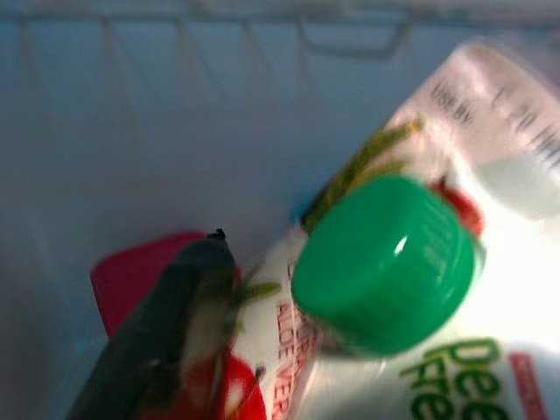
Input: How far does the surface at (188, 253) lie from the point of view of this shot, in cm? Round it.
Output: 8 cm
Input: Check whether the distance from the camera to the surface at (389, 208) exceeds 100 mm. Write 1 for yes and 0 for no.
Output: 0
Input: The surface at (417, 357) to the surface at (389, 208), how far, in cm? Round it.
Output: 3 cm
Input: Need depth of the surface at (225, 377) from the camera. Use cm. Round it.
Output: 7 cm
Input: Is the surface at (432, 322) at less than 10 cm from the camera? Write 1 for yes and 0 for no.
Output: 1
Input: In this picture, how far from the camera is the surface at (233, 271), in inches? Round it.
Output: 3 in
